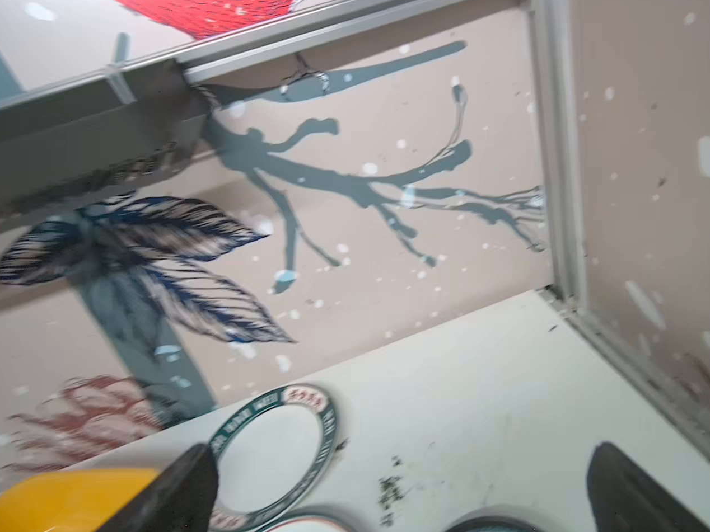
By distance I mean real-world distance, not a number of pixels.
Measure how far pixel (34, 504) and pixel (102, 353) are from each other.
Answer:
roughly 0.16 metres
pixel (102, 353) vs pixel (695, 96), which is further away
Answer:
pixel (102, 353)
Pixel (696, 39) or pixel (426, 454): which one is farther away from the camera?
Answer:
pixel (426, 454)
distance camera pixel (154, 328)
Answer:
roughly 0.57 metres
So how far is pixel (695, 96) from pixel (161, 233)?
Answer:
roughly 0.58 metres
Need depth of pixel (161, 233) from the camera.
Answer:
roughly 0.52 metres
